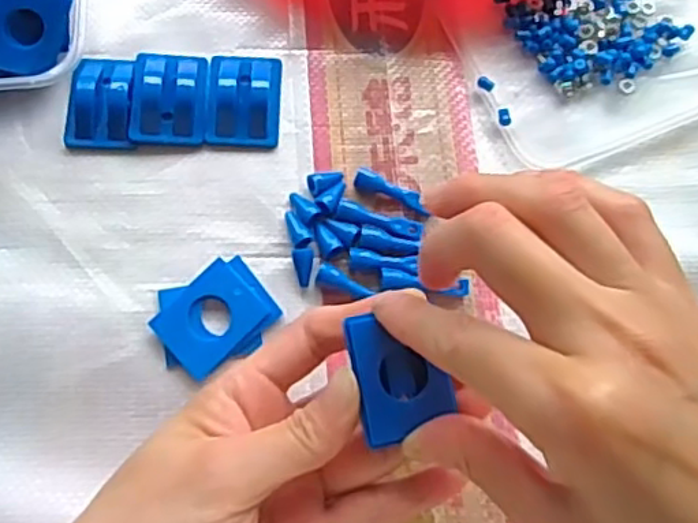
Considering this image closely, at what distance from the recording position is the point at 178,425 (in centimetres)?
28.8

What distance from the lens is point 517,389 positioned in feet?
0.735

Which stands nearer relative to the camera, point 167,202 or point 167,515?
point 167,515

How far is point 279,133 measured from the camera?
0.355 metres

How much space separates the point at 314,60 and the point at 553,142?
116mm

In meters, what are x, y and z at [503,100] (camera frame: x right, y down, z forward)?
(0.071, -0.077, 0.365)

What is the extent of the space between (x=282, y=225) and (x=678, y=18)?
21.6 centimetres

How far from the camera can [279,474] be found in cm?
27.4

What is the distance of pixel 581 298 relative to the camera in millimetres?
227

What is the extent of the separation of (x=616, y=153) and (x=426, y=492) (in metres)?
0.177

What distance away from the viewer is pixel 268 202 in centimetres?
34.7

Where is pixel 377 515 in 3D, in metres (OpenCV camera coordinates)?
(0.008, 0.085, 0.296)

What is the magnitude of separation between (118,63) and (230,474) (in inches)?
7.50

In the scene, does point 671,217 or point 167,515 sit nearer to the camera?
point 167,515

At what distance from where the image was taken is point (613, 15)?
371mm

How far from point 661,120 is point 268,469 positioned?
0.779ft

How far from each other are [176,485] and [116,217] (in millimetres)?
126

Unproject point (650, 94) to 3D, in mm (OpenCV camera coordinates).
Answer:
(139, -80, 371)

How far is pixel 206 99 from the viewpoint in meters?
0.341

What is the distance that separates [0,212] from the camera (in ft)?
1.096

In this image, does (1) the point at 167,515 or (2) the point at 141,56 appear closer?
(1) the point at 167,515
